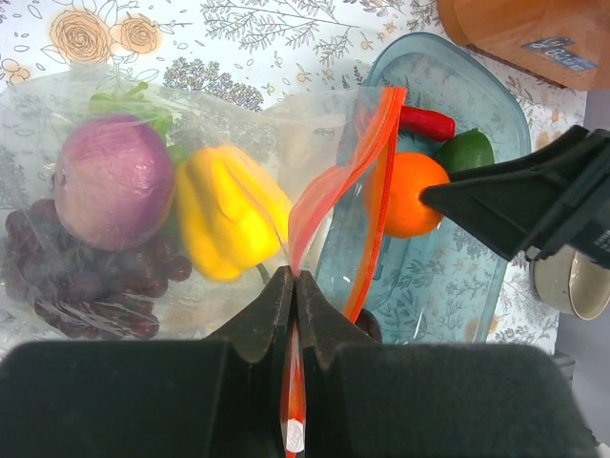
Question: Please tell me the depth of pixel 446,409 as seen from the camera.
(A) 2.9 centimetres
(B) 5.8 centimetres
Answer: A

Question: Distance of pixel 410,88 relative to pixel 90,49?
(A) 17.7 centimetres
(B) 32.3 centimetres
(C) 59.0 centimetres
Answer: B

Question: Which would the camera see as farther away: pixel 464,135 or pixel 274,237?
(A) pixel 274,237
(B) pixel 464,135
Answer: B

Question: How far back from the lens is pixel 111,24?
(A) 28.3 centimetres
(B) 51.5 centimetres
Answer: A

